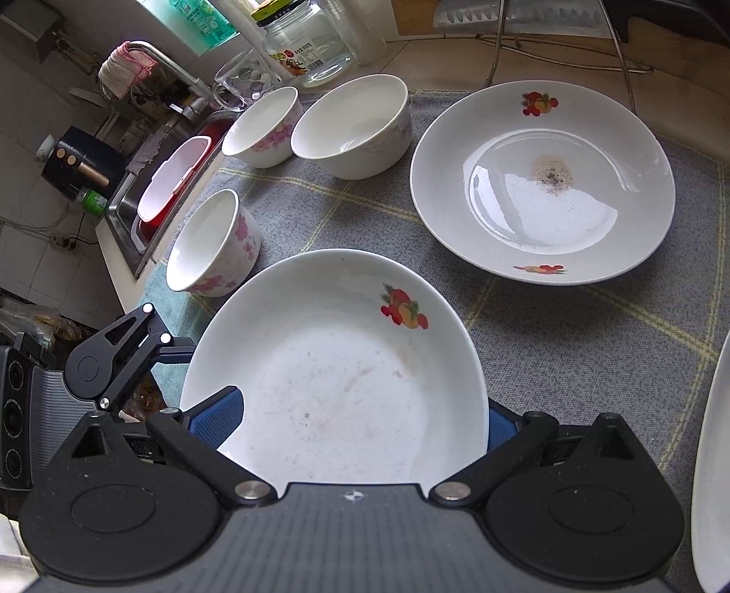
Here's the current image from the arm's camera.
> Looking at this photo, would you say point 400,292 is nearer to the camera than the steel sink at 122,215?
yes
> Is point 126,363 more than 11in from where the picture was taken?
no
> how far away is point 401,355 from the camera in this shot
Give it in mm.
147
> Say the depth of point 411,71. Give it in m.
0.324
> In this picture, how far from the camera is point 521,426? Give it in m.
0.087
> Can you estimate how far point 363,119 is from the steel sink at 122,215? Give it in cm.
87.5
